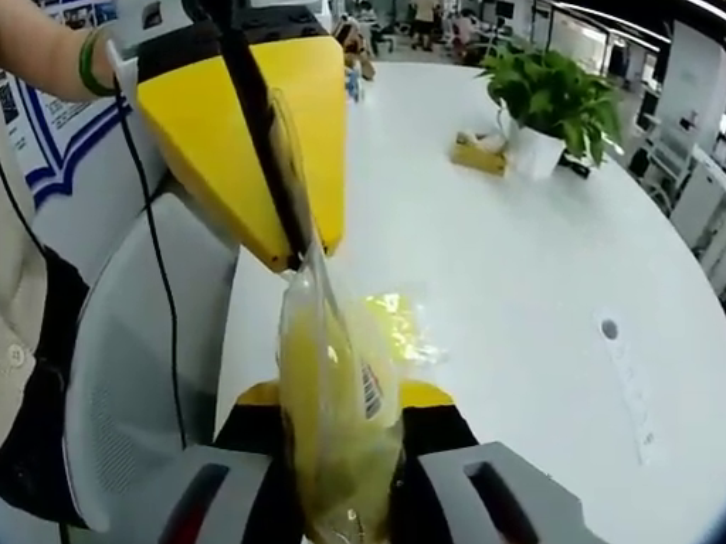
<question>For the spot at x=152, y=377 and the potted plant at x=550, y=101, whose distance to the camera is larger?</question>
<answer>The potted plant</answer>
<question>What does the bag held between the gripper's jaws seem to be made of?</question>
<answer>Clear plastic</answer>
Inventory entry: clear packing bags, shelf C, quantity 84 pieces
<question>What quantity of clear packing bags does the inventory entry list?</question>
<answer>84 pieces</answer>
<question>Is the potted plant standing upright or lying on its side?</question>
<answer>Upright</answer>
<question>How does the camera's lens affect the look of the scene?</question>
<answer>Wide-angle, fisheye-like distortion</answer>
